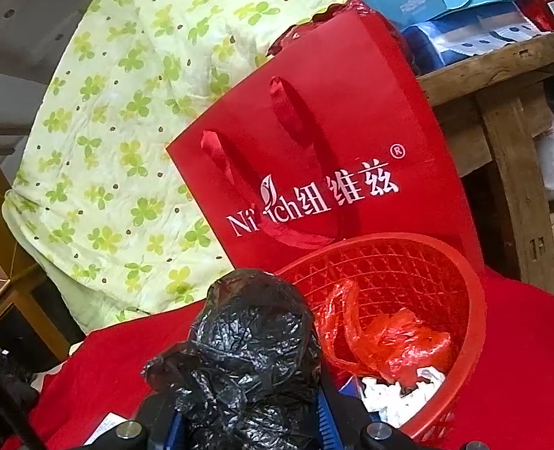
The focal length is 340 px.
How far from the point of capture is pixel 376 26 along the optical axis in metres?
0.27

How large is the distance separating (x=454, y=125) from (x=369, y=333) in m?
0.34

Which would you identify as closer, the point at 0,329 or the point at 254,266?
the point at 254,266

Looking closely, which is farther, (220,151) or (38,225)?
(38,225)

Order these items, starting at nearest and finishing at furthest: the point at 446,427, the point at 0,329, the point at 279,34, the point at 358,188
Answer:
the point at 446,427
the point at 358,188
the point at 279,34
the point at 0,329

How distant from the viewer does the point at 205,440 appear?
79 mm

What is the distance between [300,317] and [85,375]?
3.033ft

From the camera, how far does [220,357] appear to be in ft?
0.30

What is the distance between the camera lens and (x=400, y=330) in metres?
0.23

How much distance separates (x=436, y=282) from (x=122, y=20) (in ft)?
4.56

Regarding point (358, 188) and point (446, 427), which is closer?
point (446, 427)

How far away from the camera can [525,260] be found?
465 millimetres

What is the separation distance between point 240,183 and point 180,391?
0.34m

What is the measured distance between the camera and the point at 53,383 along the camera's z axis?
721mm

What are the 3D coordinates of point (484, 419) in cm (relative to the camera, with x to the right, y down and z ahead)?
(18.3, 15.5, 21.4)

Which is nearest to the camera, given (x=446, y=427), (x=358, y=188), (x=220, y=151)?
(x=446, y=427)

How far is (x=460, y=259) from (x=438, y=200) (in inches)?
3.66

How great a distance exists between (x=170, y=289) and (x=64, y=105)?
0.87 meters

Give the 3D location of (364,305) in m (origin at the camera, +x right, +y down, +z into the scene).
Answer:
(0.091, 0.080, 0.334)

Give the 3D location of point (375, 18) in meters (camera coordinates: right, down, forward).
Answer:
(0.097, -0.200, 0.271)

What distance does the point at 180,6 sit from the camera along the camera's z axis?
0.87 metres

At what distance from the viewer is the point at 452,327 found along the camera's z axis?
23.5 cm

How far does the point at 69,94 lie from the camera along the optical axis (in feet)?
3.62
